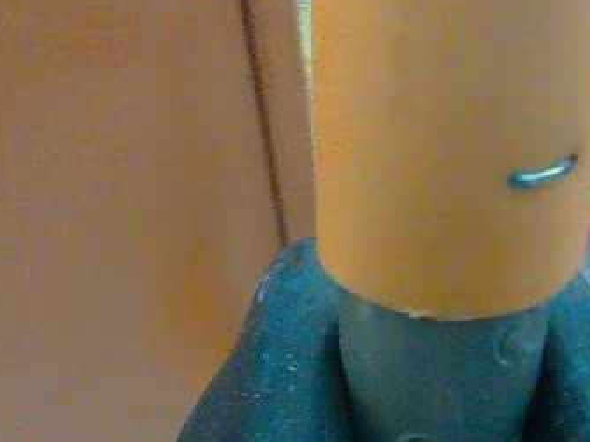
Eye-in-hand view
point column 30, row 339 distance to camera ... 64.6 cm
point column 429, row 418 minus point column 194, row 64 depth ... -48.3 cm
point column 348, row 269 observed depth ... 6.2 cm
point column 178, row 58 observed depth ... 54.4 cm
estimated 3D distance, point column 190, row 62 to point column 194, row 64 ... 0.3 cm
